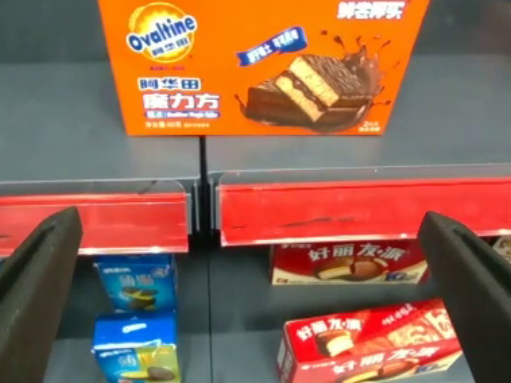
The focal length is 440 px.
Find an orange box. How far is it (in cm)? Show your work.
Position in the image: (240, 64)
Endpoints: (112, 65), (406, 65)
Apparent size = 406 - 112 = 294 px
True size ~ 17.6 cm
Distance from the camera = focal length * true size / apparent size = 440 * 17.6 / 294 = 26.3 cm
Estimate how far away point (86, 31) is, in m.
0.37
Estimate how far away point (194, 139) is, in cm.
30.4
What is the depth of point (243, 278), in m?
0.70
